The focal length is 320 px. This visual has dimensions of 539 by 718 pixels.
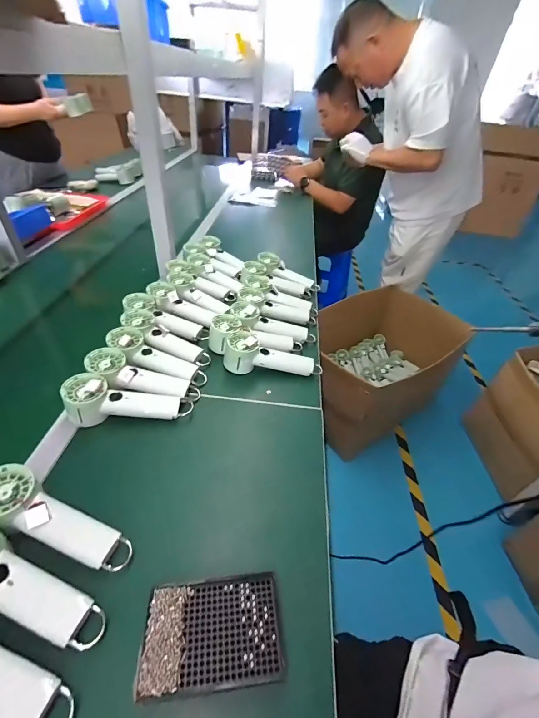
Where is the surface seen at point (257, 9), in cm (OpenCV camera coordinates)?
(-6.3, -191.5, 176.2)

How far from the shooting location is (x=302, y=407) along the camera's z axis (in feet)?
1.925

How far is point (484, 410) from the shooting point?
4.276 feet

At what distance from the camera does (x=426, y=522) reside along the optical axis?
1149 mm

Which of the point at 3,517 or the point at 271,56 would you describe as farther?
the point at 271,56

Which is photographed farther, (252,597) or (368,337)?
(368,337)

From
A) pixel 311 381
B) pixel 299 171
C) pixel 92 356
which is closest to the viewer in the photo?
pixel 92 356

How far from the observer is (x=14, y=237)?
859mm

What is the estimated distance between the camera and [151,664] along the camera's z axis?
0.998 feet

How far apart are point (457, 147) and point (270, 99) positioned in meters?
1.466

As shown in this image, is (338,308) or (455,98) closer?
(455,98)

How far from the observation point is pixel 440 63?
0.966 m

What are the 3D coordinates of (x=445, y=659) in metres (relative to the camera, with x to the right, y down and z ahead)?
(0.224, 0.383, 0.409)

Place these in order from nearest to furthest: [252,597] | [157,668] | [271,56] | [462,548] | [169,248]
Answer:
1. [157,668]
2. [252,597]
3. [169,248]
4. [462,548]
5. [271,56]

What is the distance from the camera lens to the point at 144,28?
0.578 m

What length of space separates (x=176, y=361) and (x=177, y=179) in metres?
1.724

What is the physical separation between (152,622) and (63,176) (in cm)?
189.9

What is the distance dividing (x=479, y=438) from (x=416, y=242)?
0.864m

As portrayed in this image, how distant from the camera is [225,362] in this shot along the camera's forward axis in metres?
0.642

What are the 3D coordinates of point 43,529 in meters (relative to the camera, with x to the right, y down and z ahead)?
(-0.261, 0.197, 0.372)

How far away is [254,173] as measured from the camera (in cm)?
176.4

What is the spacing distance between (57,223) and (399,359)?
155.0 centimetres

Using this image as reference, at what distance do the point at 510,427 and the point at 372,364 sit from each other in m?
0.629
